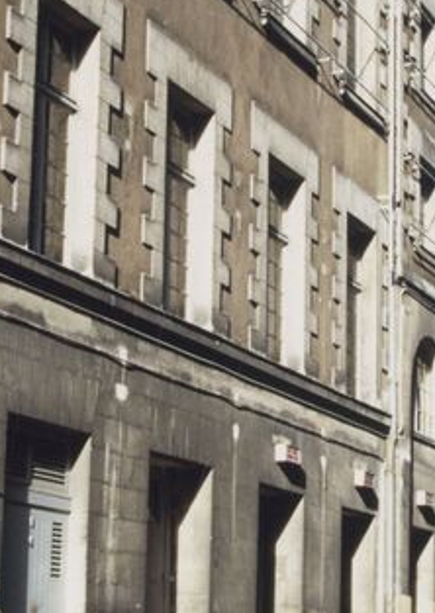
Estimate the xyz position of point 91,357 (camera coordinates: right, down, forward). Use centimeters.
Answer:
(-142, 57, 2002)

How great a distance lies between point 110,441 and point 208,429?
2.79m

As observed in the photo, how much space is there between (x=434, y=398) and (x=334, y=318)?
6.78 m

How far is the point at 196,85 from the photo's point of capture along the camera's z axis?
23558mm

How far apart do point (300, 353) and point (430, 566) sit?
7962 mm

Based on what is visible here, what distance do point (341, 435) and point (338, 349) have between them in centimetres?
138

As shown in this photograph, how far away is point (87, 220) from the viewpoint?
20407 mm

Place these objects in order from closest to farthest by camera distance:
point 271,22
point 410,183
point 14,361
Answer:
point 14,361 < point 271,22 < point 410,183

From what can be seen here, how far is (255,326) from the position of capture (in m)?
25.0

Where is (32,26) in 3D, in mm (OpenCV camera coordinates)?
(-2023, -3064, 19399)

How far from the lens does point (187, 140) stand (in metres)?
24.0

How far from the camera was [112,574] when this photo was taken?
2030cm

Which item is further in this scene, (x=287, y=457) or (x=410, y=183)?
(x=410, y=183)

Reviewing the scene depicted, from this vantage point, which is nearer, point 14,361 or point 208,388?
point 14,361

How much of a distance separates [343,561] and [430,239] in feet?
25.3

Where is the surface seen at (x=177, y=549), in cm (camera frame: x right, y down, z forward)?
(-51, 313, 2293)

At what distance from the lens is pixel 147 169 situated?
21862 millimetres

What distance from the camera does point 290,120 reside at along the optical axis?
1062 inches

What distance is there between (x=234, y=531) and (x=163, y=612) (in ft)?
5.48

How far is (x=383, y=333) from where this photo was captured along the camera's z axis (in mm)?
30619

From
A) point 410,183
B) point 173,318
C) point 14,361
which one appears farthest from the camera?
point 410,183

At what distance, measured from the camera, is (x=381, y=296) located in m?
30.6

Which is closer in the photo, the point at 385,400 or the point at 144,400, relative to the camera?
the point at 144,400
